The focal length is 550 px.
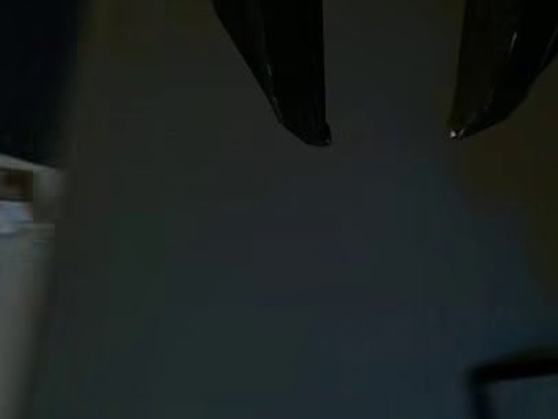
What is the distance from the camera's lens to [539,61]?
0.259ft

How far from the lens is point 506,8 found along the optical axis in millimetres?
75

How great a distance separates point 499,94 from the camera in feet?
0.285

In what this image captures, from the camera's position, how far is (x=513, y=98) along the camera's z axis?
3.46 inches

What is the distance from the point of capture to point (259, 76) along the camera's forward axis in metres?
0.087
